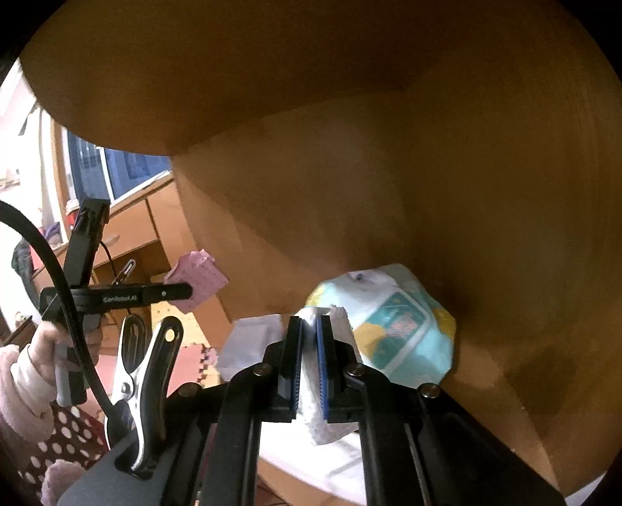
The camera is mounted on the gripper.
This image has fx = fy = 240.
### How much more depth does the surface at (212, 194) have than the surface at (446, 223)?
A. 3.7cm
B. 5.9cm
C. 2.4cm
B

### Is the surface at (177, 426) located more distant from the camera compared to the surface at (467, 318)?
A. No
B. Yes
A

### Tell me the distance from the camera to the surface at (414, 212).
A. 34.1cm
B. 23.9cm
A

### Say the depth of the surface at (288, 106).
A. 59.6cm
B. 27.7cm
B

